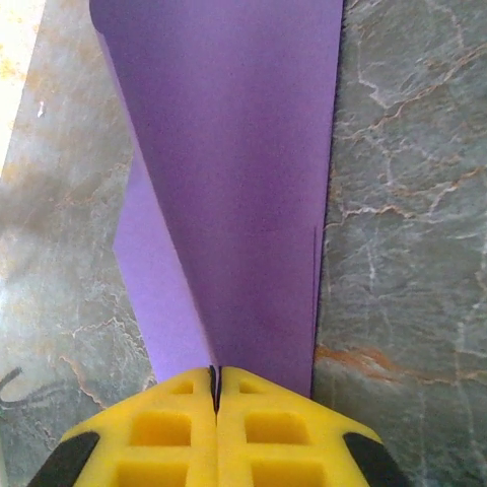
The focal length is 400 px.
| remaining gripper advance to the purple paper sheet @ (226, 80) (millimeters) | 67 |
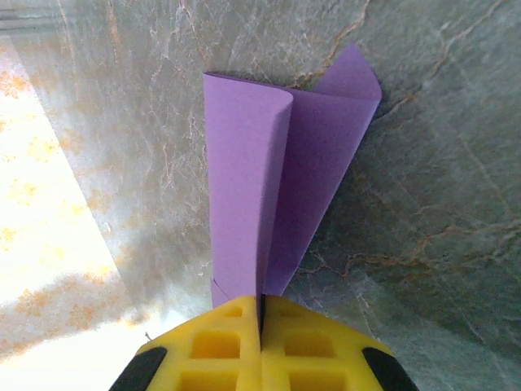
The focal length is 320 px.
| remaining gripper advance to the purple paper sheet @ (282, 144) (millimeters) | 16 |
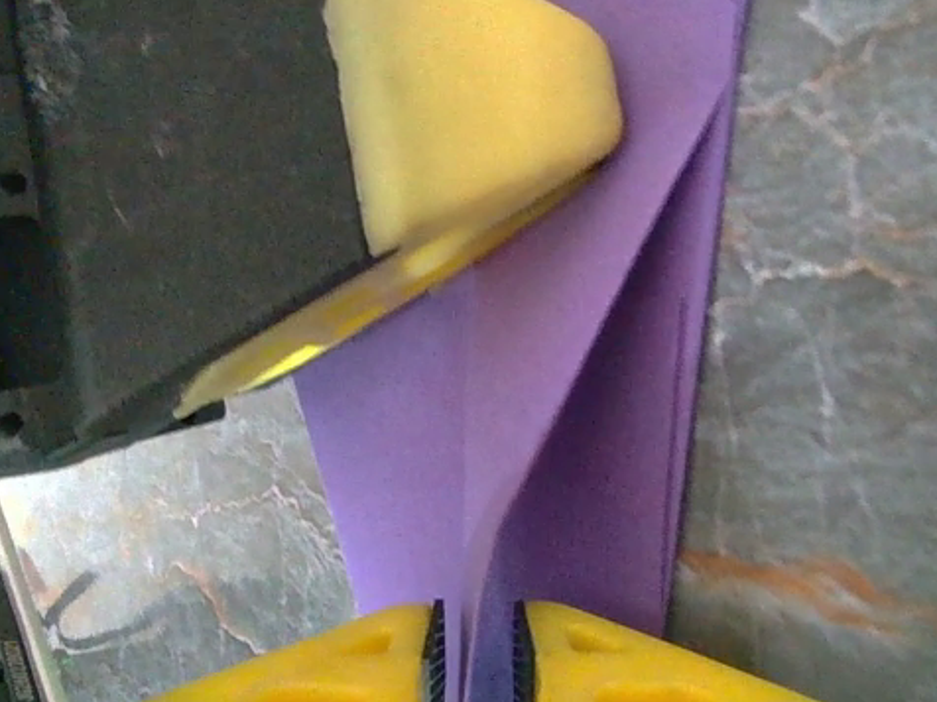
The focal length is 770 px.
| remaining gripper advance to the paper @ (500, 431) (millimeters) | 24 |
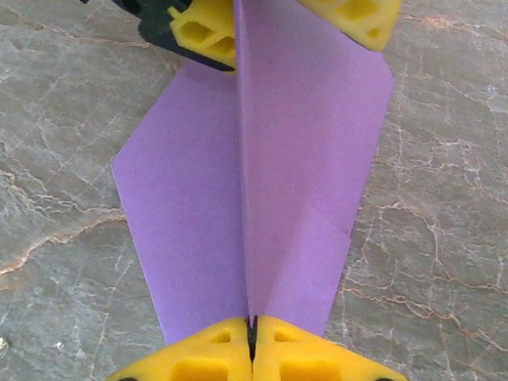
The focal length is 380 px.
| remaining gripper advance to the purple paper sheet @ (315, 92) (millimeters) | 90 |
